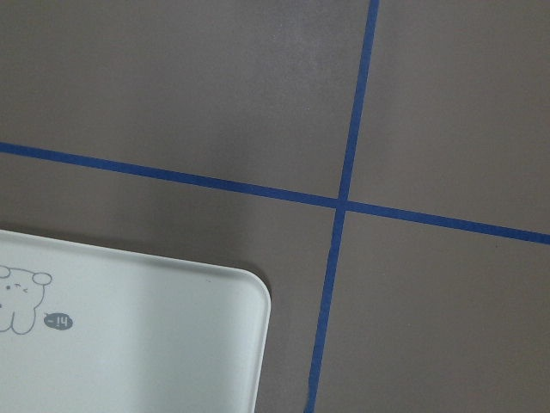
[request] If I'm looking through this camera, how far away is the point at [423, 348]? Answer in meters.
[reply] 0.402 meters
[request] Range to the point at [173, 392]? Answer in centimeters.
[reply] 39.0 centimeters
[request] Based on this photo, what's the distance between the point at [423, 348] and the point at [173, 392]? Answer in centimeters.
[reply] 25.4 centimeters
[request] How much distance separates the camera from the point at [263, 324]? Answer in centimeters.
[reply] 39.6 centimeters
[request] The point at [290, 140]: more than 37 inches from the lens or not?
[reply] No
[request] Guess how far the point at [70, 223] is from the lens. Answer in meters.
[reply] 0.399 meters
